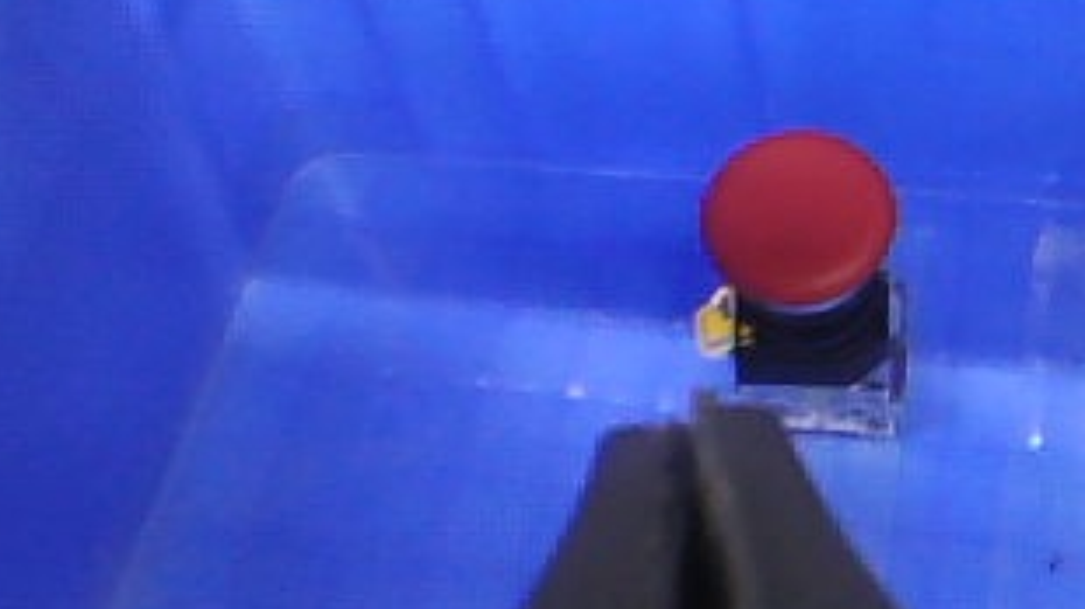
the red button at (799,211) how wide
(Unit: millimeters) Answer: 36
